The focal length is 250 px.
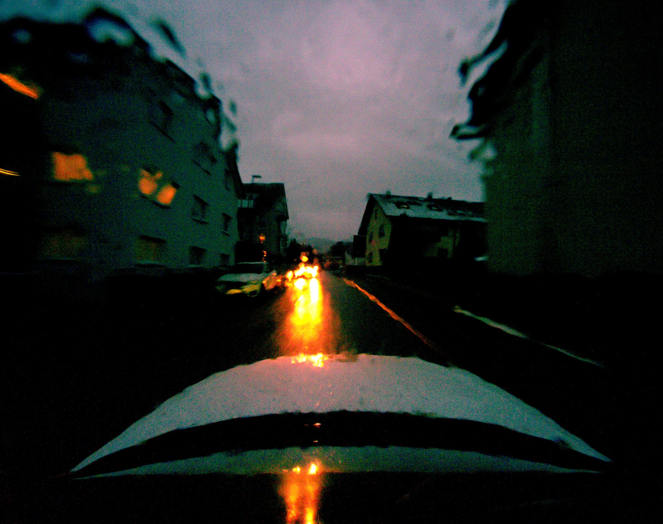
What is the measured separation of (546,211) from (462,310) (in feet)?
10.6

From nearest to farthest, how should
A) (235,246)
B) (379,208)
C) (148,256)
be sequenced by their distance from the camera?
1. (148,256)
2. (235,246)
3. (379,208)

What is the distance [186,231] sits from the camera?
39.2ft

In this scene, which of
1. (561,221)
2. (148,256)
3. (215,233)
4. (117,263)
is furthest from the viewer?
(215,233)

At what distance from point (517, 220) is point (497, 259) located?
139 cm

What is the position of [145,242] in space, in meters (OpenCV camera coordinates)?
(-7.35, -0.67, 9.55)

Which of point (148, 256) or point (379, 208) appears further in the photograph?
point (379, 208)

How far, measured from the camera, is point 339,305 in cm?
902

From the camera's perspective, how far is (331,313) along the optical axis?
24.9 feet

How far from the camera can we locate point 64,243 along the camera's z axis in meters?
8.12

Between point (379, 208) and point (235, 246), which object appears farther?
point (379, 208)

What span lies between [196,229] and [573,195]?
1442cm

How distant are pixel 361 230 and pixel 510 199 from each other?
30.8m

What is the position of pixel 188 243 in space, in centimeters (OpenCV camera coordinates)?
(-721, -81, 1215)

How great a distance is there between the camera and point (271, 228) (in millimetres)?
35772

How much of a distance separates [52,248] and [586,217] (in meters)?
14.9

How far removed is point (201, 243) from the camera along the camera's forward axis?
13.3m

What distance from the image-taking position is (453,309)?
7649 millimetres

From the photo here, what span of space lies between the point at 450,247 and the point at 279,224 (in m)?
25.4

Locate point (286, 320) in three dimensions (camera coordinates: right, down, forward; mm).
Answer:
(-1357, 1623, 6840)

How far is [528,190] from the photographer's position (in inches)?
261

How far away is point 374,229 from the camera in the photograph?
3340 cm
